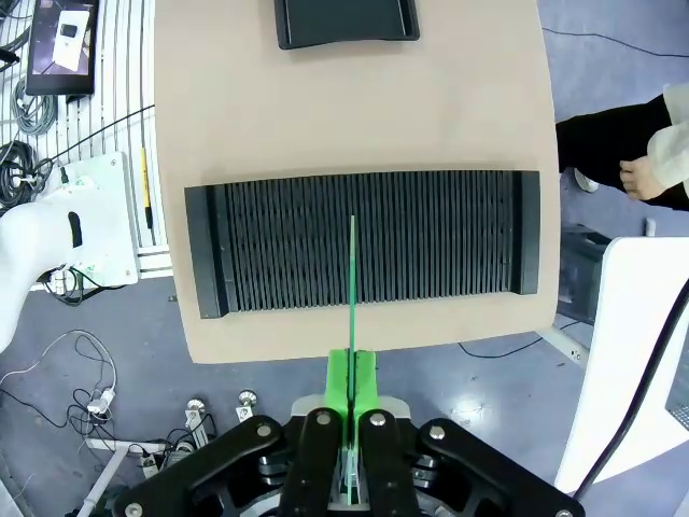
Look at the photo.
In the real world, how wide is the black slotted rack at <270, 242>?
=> Just about 175 millimetres.
